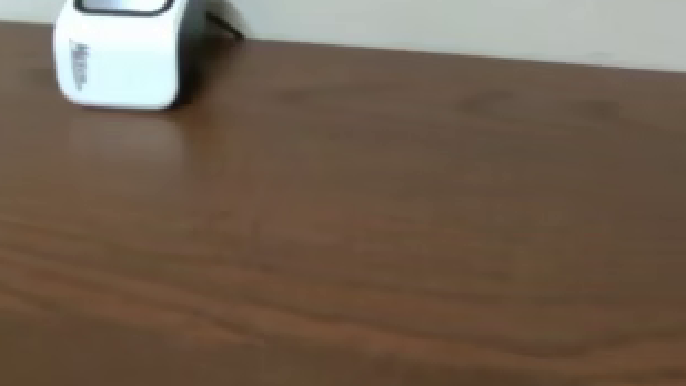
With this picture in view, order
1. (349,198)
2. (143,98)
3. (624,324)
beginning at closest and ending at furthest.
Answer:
(624,324)
(349,198)
(143,98)

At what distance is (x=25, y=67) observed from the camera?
1.841 ft

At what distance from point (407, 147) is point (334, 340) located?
7.01 inches

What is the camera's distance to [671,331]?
33.5cm

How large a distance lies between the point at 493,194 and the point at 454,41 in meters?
0.205

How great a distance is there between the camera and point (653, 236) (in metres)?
0.394

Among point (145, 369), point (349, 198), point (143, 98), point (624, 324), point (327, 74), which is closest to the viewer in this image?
point (145, 369)

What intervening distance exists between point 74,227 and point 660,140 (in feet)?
1.222

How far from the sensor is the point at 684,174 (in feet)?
1.466

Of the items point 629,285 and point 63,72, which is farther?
point 63,72

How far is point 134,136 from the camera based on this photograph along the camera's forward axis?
474 mm

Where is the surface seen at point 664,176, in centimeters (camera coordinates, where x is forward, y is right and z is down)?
(44.4, 19.7, -1.0)

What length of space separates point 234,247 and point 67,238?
9.0 cm

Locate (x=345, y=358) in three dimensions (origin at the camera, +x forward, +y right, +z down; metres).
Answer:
(0.317, 0.001, 0.072)

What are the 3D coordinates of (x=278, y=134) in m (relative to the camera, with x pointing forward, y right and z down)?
(0.480, -0.043, -0.039)

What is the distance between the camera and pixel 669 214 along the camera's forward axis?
0.413m

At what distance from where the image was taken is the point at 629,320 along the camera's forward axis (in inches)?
13.37

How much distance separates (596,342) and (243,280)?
16.8 cm

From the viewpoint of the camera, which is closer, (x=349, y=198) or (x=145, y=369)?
(x=145, y=369)

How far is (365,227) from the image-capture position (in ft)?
1.300

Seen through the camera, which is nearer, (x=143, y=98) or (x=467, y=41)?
(x=143, y=98)

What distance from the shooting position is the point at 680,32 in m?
0.554

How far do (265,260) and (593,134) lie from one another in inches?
9.85
